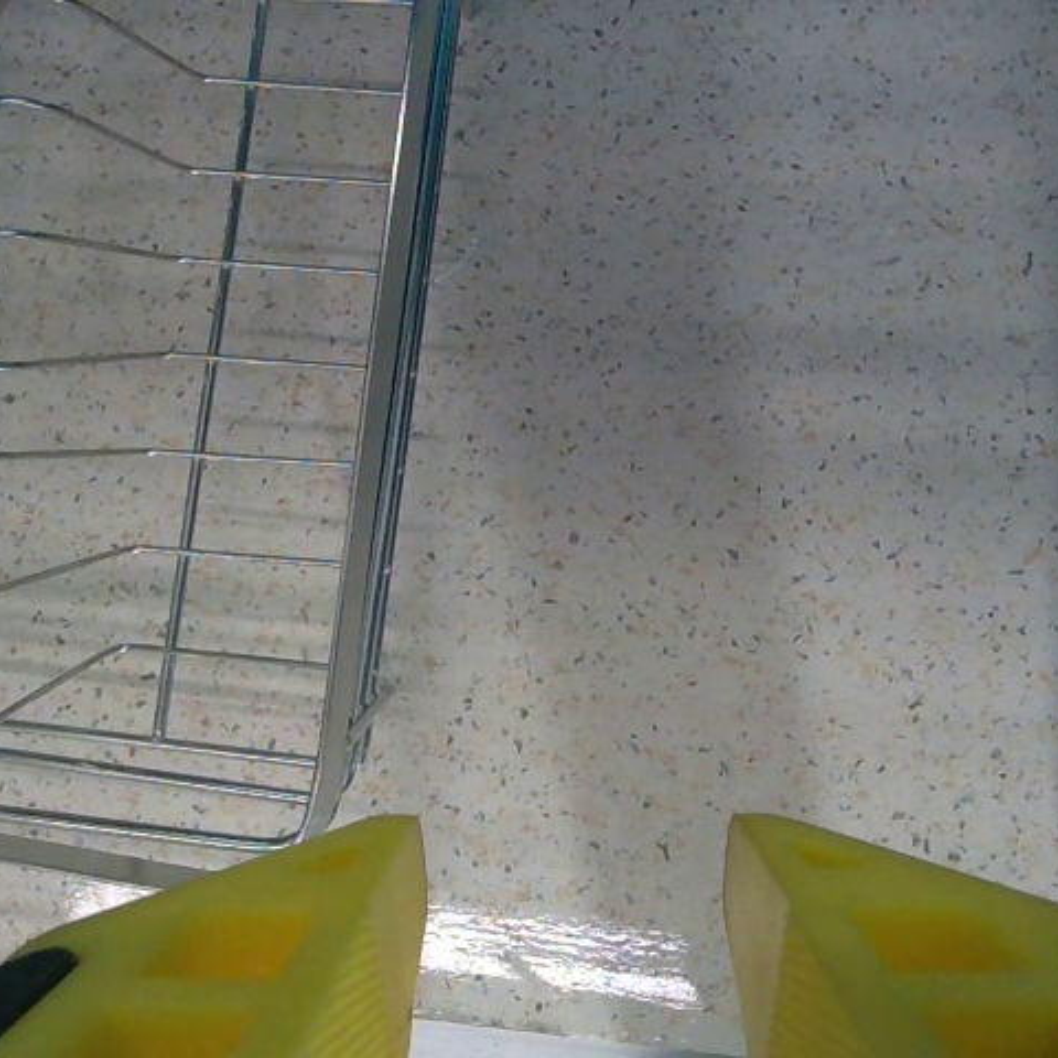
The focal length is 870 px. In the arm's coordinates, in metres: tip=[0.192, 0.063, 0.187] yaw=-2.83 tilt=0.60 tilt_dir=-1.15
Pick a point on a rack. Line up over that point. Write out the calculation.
Rack: at (128, 428)
Where the gripper would land: (615, 725)
Offset right in the image ≈ -0.164 m
Offset up in the image ≈ 0.100 m
Image right, in the arm's axes = (cos(yaw), sin(yaw)) = (cos(-2.83), sin(-2.83)) = (-0.952, -0.307)
Image up, in the arm's axes = (-sin(yaw), cos(yaw)) = (0.307, -0.952)
Move = offset right * image right + offset up * image up = -0.164 * (-0.952, -0.307) + 0.100 * (0.307, -0.952) = (0.187, -0.045) m
Target = tip + move = (0.192, 0.063) + (0.187, -0.045) = (0.379, 0.018) m
Length of the move = sqrt(0.187^2 + (-0.045)^2) = 0.192 m
Lined up before the move (within 0.02 m)? 0.192 >= 0.02, so no
